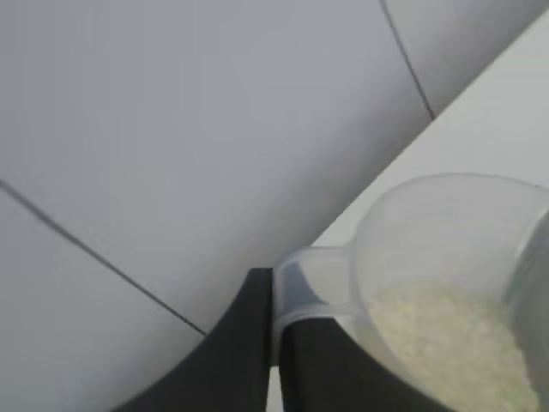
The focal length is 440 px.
camera to the spot at pixel (x=211, y=166) distance pls
43.3 cm
camera to the spot at pixel (x=233, y=227) distance pls
47.3 cm
camera to the spot at pixel (x=171, y=386) distance pls
6.8 cm
camera to the spot at pixel (x=157, y=110) distance pls
38.7 cm
camera to the spot at pixel (x=378, y=388) distance pls
6.6 cm
camera to the spot at pixel (x=450, y=66) distance pls
54.4 cm
how far away is the spot at pixel (x=450, y=66) from the spot at pixel (x=211, y=166)
32.3 cm
What's the range from the camera to the spot at pixel (x=505, y=166)?
38.4 cm
